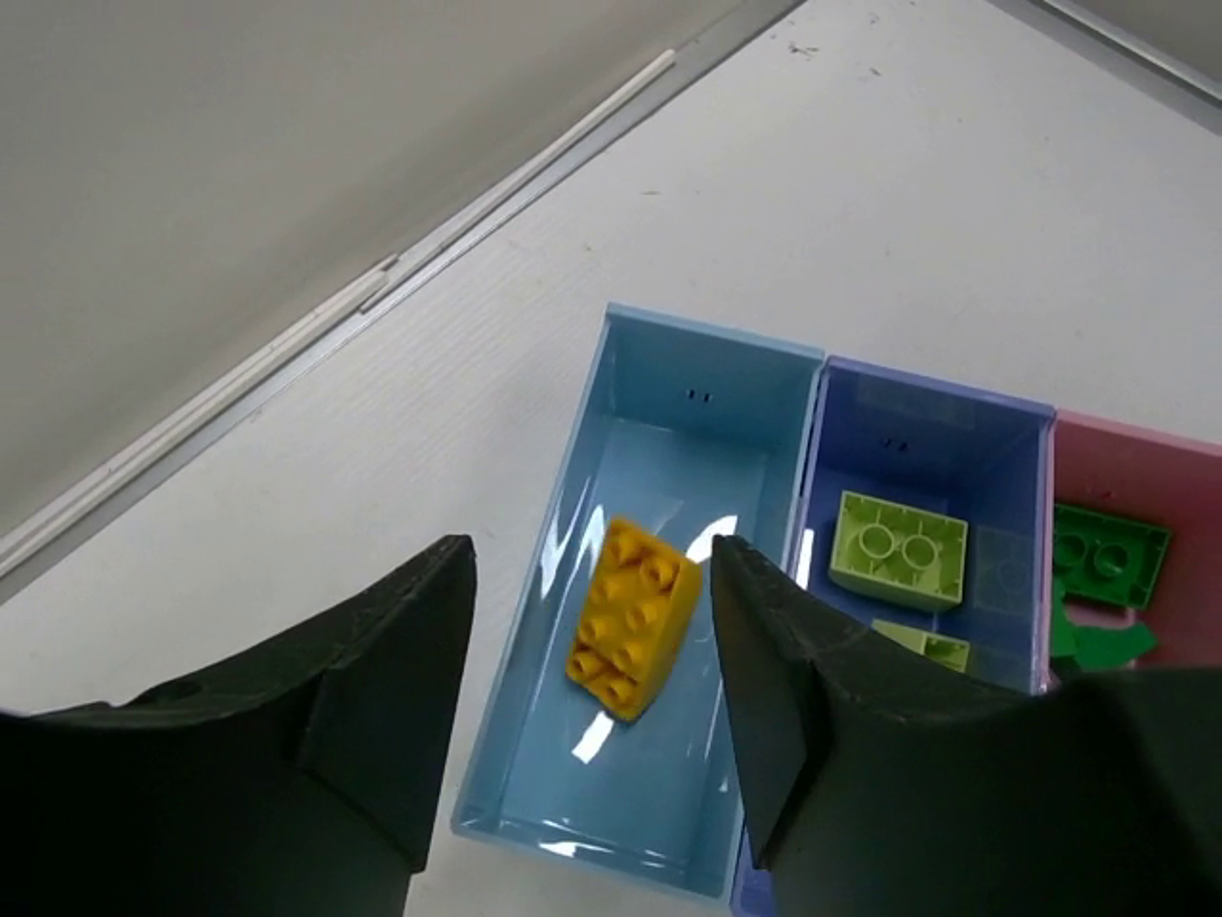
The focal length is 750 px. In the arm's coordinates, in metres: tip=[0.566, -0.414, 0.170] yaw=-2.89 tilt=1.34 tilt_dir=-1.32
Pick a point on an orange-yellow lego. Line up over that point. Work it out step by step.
Orange-yellow lego: at (642, 593)
Going straight down, the gripper lands at: (595, 671)
Error right in the picture ≈ 0.016 m
Error up in the picture ≈ 0.024 m
Picture right, in the arm's axes = (cos(yaw), sin(yaw)) = (cos(-2.89), sin(-2.89)) = (-0.969, -0.249)
Picture up, in the arm's axes = (-sin(yaw), cos(yaw)) = (0.249, -0.969)
Move = error right · picture right + error up · picture up = 0.016 · (-0.969, -0.249) + 0.024 · (0.249, -0.969) = (-0.010, -0.027) m
Goal = tip + move = (0.566, -0.414) + (-0.010, -0.027) = (0.556, -0.441) m
Length of the move = √((-0.010)² + (-0.027)²) = 0.029 m
Already lined up (within 0.02 m)? 0.029 ≥ 0.02, so no
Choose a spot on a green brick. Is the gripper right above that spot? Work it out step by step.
Green brick: at (898, 553)
Going straight down, the gripper lands at: (595, 671)
Error right in the picture ≈ 0.111 m
Error up in the picture ≈ 0.042 m
Picture right, in the arm's axes = (cos(yaw), sin(yaw)) = (cos(-2.89), sin(-2.89)) = (-0.969, -0.249)
Picture up, in the arm's axes = (-sin(yaw), cos(yaw)) = (0.249, -0.969)
Move = error right · picture right + error up · picture up = 0.111 · (-0.969, -0.249) + 0.042 · (0.249, -0.969) = (-0.097, -0.068) m
Goal = tip + move = (0.566, -0.414) + (-0.097, -0.068) = (0.469, -0.482) m
Length of the move = √((-0.097)² + (-0.068)²) = 0.118 m
Lined up (within 0.02 m)? 0.118 ≥ 0.02, so no
